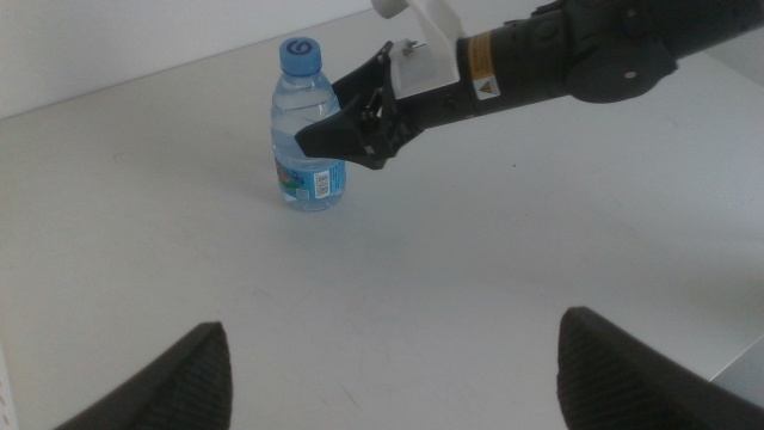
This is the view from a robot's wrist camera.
Q: Left or right of the gripper: the label @ x=306, y=184?
A: Left
Q: Would the label @ x=306, y=184 remain out ahead of the end effector after it moves 600 millimeters forward? Answer yes or no.
A: No
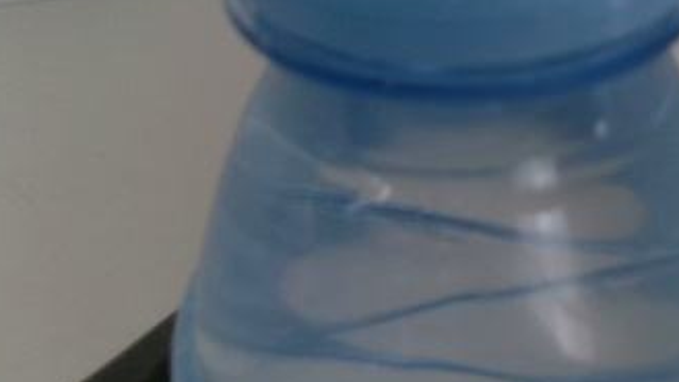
Q: Would the blue-labelled bottle remain out ahead of the end effector after it moves 400 millimeters forward? Answer yes or no.
A: No
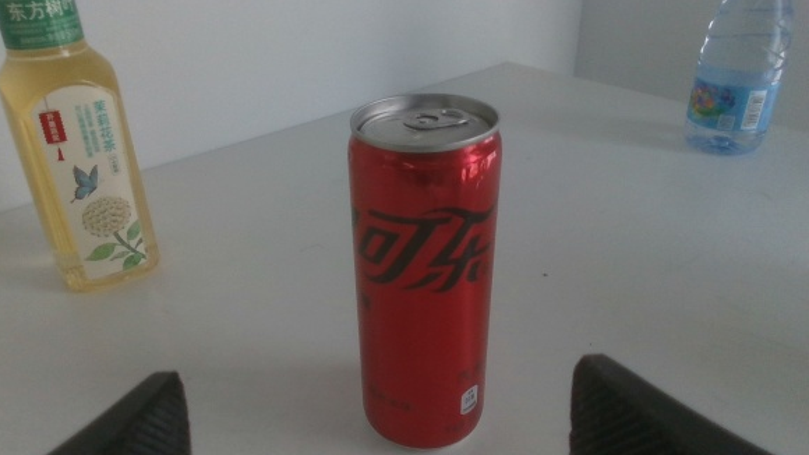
Q: Would the label @ x=78, y=123 remain out ahead of the end effector after it moves 100 millimeters forward? Answer yes or no.
A: Yes
